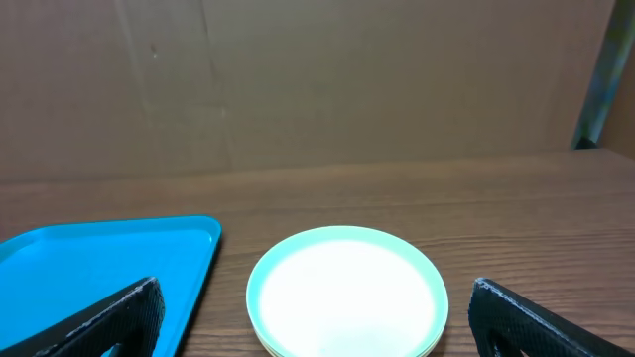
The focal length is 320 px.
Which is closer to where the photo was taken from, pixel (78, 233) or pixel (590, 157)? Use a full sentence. Looking at pixel (78, 233) and pixel (590, 157), what sits nearer the lens is pixel (78, 233).
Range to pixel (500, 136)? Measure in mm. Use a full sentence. Pixel (500, 136) has a depth from the camera of 614 mm.
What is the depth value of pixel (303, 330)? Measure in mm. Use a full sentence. The depth of pixel (303, 330) is 289 mm.
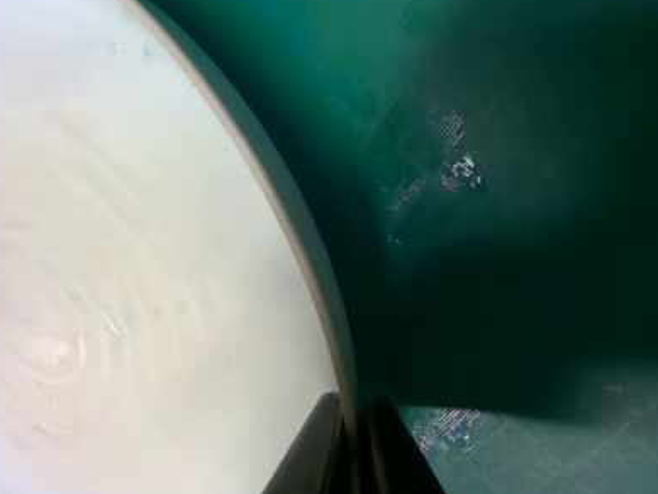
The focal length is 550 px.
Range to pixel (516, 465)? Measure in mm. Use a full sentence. Pixel (516, 465) has a depth from the camera of 98 mm.
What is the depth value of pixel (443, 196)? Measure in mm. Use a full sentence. The depth of pixel (443, 196) is 89 mm.
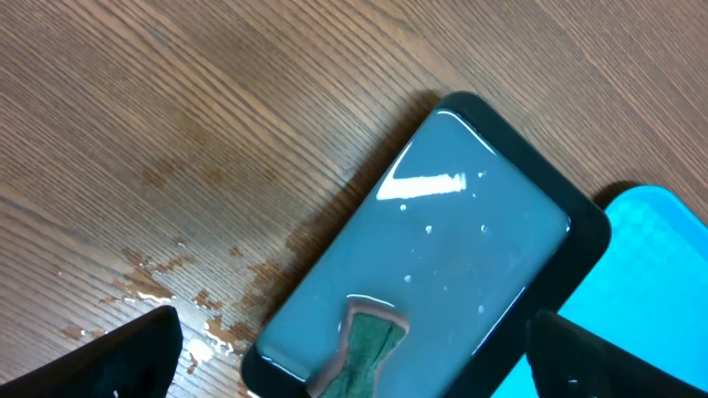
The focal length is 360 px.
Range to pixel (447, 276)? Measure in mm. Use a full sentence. Pixel (447, 276) has a depth from the camera of 311 mm.
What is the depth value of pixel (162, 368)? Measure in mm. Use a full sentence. The depth of pixel (162, 368) is 87 mm.
